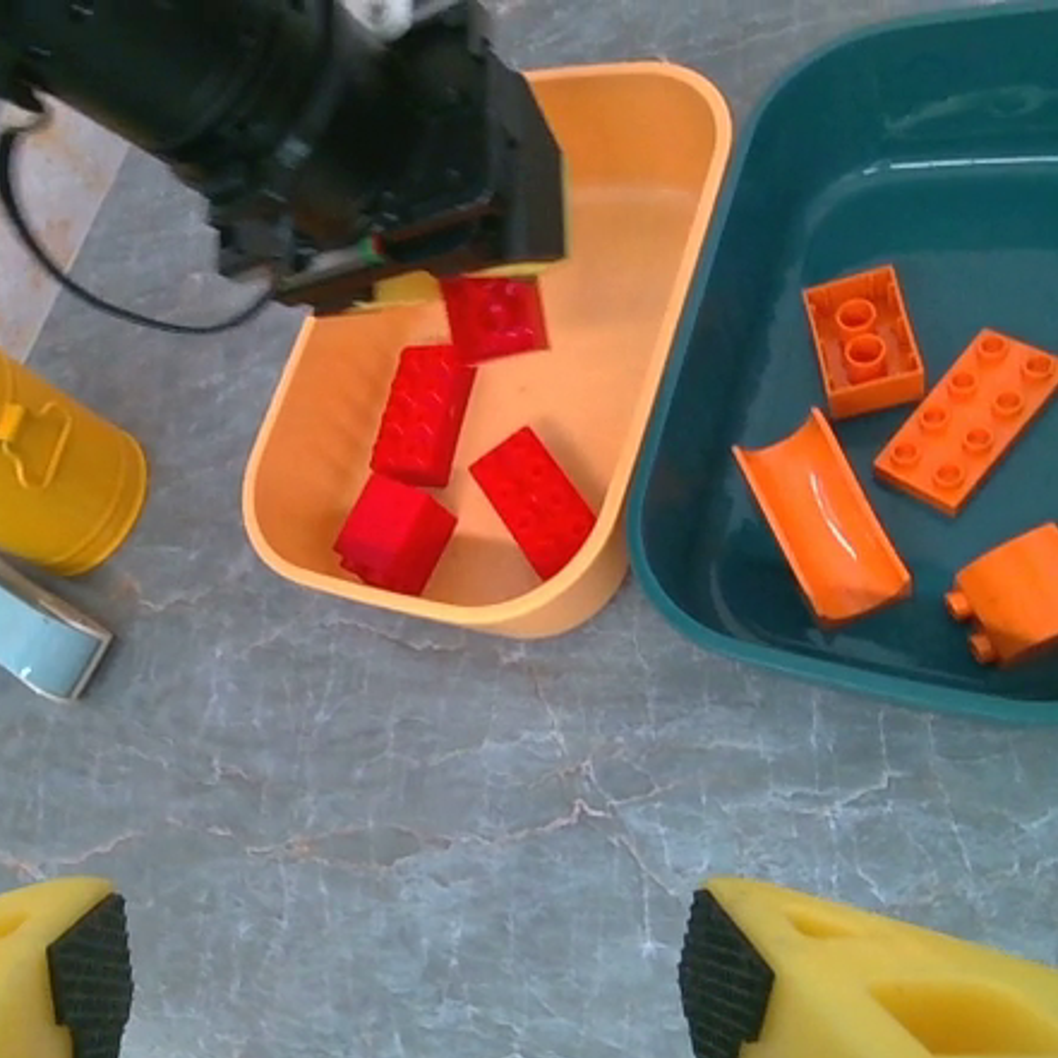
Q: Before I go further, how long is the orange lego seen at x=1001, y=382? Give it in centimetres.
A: 6.6 centimetres.
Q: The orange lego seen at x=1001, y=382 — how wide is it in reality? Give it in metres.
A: 0.032 metres.
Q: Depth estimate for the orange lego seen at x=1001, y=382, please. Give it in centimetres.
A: 32.5 centimetres.
